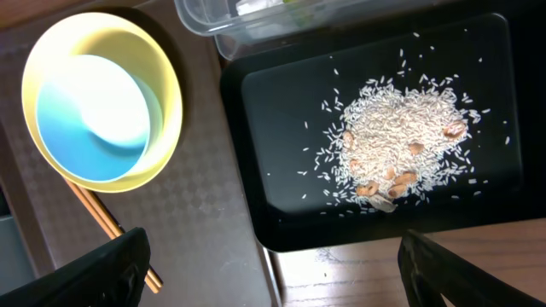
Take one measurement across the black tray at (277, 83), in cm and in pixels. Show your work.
Actual span ~ 26.1 cm
Edges: (238, 163), (515, 109)
Apparent span = sqrt((515 - 238)**2 + (163 - 109)**2) = 282 px
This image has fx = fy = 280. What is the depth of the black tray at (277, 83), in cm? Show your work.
Distance = focal length * actual span / apparent span = 280 * 26.1 / 282 = 25.9 cm
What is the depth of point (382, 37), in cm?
25.4
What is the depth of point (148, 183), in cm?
31.8
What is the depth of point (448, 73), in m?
0.25
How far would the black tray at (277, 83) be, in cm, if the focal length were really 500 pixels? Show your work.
Distance = focal length * actual span / apparent span = 500 * 26.1 / 282 = 46.3 cm
